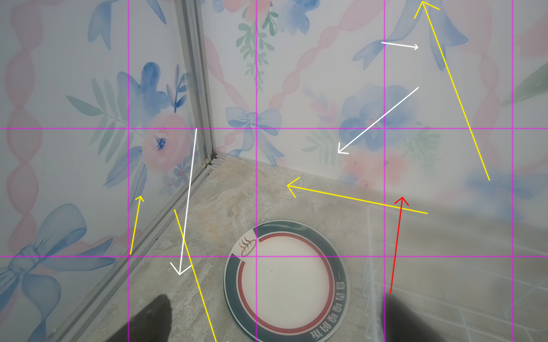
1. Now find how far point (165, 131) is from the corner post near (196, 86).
123 mm
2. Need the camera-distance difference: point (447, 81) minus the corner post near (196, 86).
-102 mm
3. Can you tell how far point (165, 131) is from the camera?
447 mm
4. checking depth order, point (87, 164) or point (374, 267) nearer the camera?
point (87, 164)
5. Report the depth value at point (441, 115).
422 mm
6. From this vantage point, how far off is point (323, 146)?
518 mm
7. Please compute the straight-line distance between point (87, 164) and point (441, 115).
608 mm
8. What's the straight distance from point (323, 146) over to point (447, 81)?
253 mm
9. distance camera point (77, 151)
286 mm
